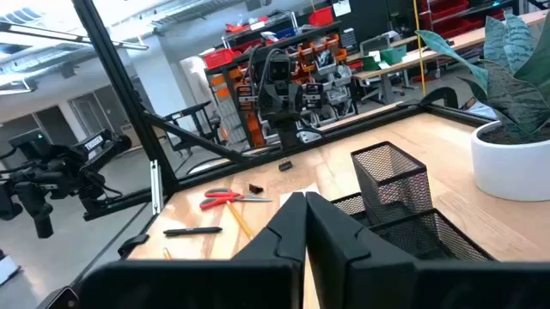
What is the distance between pixel (437, 171) and pixel (391, 96), measured point to point?
1: 115 centimetres
2: 495 centimetres
3: 238 centimetres
=> 3: 238 centimetres
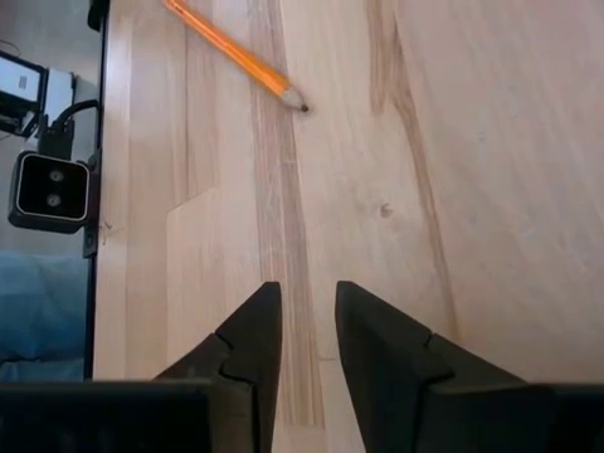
What is the distance between pixel (399, 141) and pixel (278, 407), measured point to point?
1: 7 centimetres
2: 10 centimetres
=> 2: 10 centimetres
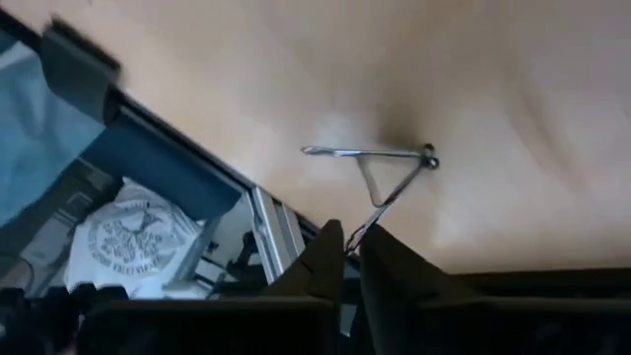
What is the distance between pixel (537, 26) and pixel (595, 33), measured point to point?
=> 1 centimetre.
